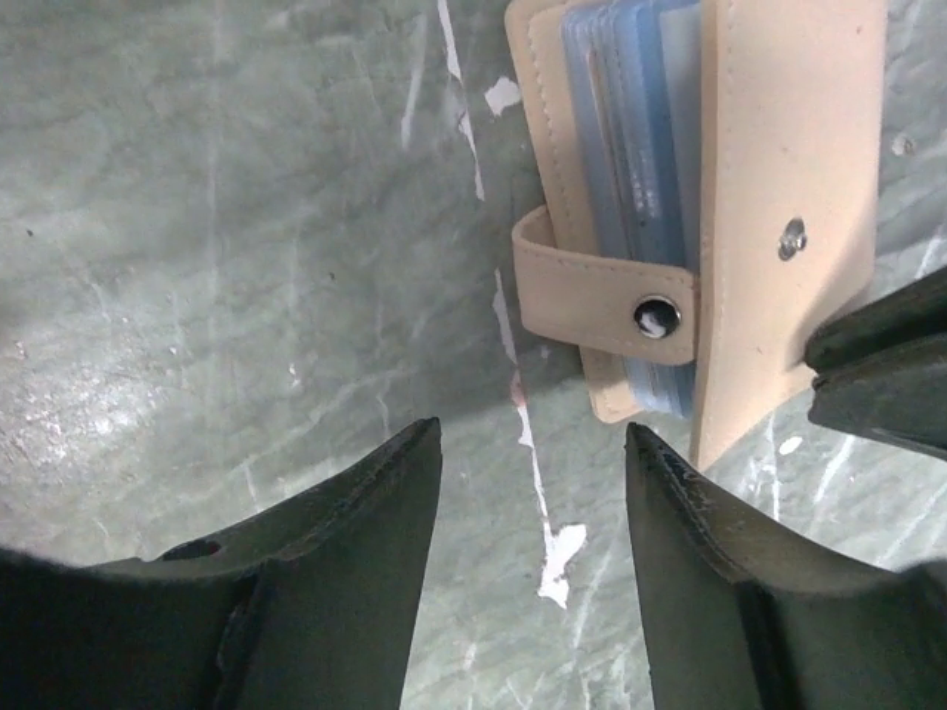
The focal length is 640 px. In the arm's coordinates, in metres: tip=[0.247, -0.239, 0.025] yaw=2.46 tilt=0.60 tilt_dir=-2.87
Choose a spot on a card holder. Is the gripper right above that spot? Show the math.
Card holder: pixel (792, 51)
Where the gripper would land: (510, 403)
Gap right in the picture ≈ 0.038 m
Gap up in the picture ≈ 0.081 m
Picture right, in the arm's axes = (cos(yaw), sin(yaw)) = (cos(2.46), sin(2.46)) = (-0.777, 0.630)
Picture up, in the arm's axes = (-sin(yaw), cos(yaw)) = (-0.630, -0.777)
Move = gap right × picture right + gap up × picture up = 0.038 × (-0.777, 0.630) + 0.081 × (-0.630, -0.777) = (-0.081, -0.039) m
Goal = tip + move = (0.247, -0.239) + (-0.081, -0.039) = (0.166, -0.278) m
Distance to move = √((-0.081)² + (-0.039)²) = 0.090 m
Lined up (within 0.02 m)? 0.090 ≥ 0.02, so no
